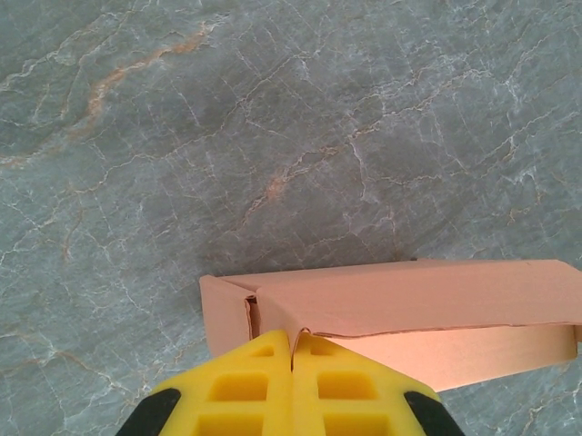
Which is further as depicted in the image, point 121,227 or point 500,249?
point 500,249

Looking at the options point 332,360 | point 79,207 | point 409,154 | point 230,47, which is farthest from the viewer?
point 409,154

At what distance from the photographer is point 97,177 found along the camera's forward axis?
0.199m

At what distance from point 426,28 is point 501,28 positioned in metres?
0.070

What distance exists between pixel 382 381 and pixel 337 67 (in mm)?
218

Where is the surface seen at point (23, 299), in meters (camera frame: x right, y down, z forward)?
(-0.141, 0.043, 0.189)

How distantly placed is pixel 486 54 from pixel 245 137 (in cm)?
20.3

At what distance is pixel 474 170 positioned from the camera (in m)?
0.271

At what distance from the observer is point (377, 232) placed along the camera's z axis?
0.814ft

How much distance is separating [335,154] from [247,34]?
9.3 cm

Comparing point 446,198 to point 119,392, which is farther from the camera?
point 446,198

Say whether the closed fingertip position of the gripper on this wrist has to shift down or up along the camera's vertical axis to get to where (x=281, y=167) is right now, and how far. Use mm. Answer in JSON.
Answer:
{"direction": "up", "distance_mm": 67}

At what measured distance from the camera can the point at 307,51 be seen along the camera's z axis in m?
0.234

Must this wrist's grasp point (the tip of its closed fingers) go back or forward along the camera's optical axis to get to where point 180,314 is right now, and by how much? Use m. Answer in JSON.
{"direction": "forward", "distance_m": 0.118}

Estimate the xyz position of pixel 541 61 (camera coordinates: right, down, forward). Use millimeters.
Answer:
(208, -129, 289)

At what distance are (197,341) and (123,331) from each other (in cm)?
4.3

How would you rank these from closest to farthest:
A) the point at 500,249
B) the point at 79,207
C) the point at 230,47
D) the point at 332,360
the point at 332,360 → the point at 79,207 → the point at 230,47 → the point at 500,249

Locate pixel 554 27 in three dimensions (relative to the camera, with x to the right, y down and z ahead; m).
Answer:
(0.221, -0.158, 0.293)

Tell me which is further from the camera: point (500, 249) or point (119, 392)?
point (500, 249)

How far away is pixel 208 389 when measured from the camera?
2.55 inches

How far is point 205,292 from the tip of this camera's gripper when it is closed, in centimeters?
11.4

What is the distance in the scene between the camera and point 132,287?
0.671 feet

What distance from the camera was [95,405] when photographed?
199 millimetres

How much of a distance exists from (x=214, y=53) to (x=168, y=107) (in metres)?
0.044

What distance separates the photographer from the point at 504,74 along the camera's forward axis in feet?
0.915

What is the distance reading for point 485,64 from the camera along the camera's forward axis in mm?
274

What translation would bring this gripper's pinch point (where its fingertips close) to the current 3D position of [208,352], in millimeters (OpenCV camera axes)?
(-48, 47, 123)
